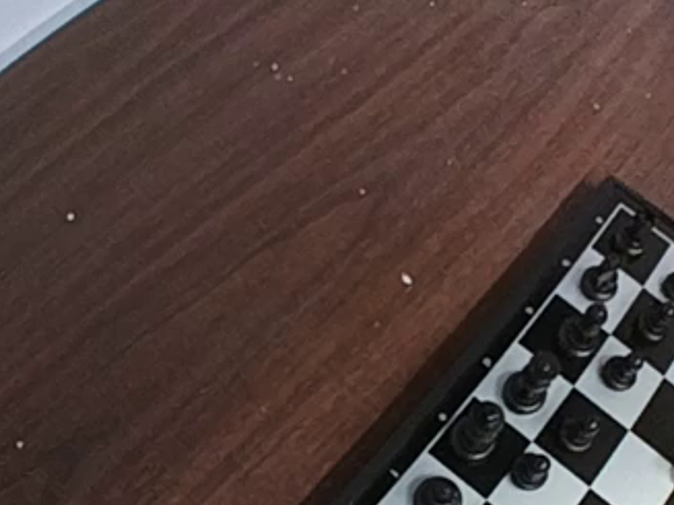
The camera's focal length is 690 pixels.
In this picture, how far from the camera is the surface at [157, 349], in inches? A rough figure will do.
about 12 in
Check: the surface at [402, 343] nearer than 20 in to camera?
yes
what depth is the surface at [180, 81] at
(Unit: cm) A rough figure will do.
about 39 cm
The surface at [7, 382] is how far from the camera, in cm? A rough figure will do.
about 31 cm
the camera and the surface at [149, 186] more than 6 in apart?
yes
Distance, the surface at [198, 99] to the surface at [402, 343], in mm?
about 183 mm
